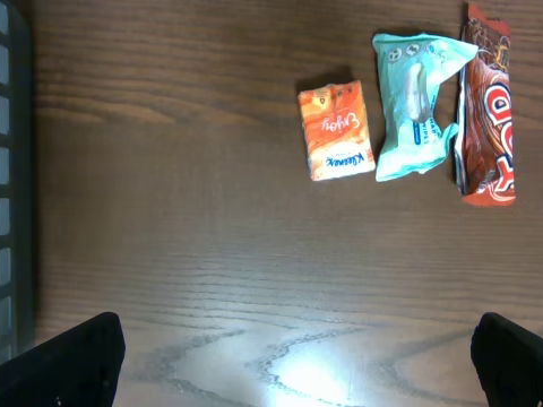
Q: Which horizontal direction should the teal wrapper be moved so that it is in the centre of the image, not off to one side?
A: Left
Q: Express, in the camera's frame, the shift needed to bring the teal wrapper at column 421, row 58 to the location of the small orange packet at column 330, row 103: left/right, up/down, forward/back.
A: Left by 2.7 inches, down by 1.3 inches and forward by 0.4 inches
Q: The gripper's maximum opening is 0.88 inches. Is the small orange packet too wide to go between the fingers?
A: Yes
